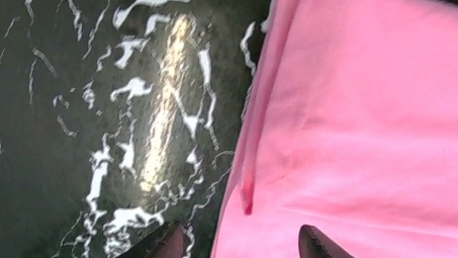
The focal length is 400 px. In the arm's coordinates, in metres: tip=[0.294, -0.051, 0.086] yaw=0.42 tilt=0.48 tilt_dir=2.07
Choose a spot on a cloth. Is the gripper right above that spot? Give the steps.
Cloth: at (403, 131)
Where the gripper would land: (246, 174)
Error right in the picture ≈ 0.082 m
Error up in the picture ≈ 0.024 m
Picture right, in the arm's axes = (cos(yaw), sin(yaw)) = (cos(0.42), sin(0.42)) = (0.913, 0.408)
Picture up, in the arm's axes = (-sin(yaw), cos(yaw)) = (-0.408, 0.913)
Move = error right * picture right + error up * picture up = 0.082 * (0.913, 0.408) + 0.024 * (-0.408, 0.913) = (0.065, 0.055) m
Target = tip + move = (0.294, -0.051) + (0.065, 0.055) = (0.359, 0.004) m
Distance to move = sqrt(0.065^2 + 0.055^2) = 0.085 m
Lined up (within 0.02 m)? 0.085 >= 0.02, so no
